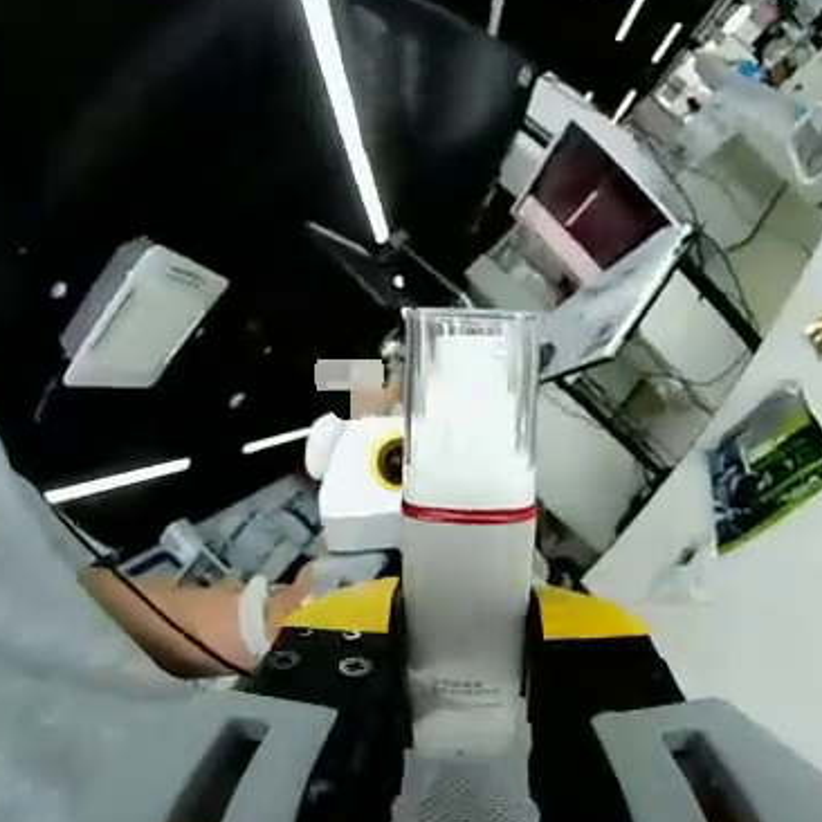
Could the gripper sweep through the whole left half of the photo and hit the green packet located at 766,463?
no
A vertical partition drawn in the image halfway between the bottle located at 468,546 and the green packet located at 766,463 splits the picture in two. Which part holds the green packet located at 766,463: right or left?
right
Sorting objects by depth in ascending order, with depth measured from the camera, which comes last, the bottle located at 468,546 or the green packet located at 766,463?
the green packet
